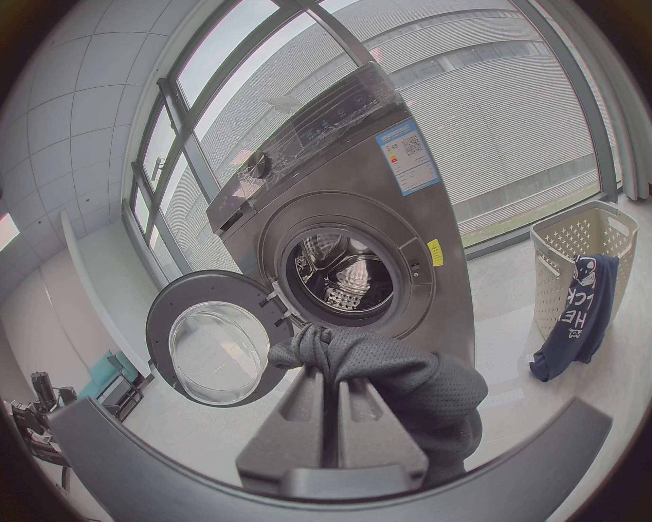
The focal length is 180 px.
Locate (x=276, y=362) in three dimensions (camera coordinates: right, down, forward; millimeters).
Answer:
(-29, 58, 90)

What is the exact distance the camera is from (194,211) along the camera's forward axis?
1.64 metres

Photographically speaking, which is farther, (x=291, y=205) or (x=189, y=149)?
(x=189, y=149)

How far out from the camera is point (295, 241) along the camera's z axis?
0.41 m

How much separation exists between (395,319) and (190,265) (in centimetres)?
283.7

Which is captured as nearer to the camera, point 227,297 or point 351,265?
point 227,297

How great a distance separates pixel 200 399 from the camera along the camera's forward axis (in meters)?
0.32

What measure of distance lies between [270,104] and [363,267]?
1.26m

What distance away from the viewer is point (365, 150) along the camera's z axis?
26.1cm

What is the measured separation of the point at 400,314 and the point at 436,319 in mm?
87

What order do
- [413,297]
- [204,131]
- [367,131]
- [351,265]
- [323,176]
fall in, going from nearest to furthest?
[367,131] → [323,176] → [413,297] → [351,265] → [204,131]

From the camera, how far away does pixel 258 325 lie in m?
0.47

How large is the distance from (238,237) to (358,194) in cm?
35.4

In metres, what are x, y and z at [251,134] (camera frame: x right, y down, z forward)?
(-0.561, -0.952, 1.092)

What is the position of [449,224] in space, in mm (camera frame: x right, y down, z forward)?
(214, -63, 266)

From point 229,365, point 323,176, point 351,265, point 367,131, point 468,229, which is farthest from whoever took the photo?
point 468,229

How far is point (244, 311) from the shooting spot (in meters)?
0.46

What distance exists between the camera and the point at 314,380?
0.07 m

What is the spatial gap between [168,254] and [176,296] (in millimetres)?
2766

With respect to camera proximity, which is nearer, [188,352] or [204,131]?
[188,352]

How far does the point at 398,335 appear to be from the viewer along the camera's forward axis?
0.42 metres

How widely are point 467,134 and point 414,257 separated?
0.97 m

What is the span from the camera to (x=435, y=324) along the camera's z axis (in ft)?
1.19
